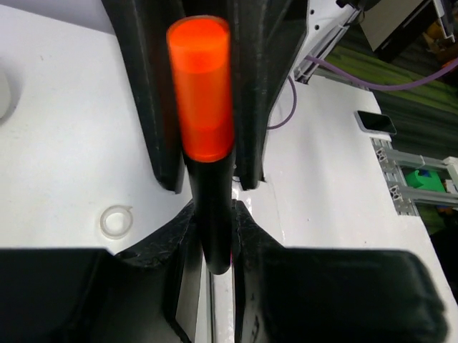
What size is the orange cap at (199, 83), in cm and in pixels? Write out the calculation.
Real size ~ 4.0 cm
Edges: (197, 16), (203, 161)
Size in pixels = sqrt((203 - 197)**2 + (161 - 16)**2) = 145 px
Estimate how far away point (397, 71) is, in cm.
308.4
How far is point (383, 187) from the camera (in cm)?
75.1
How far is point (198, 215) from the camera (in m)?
0.11
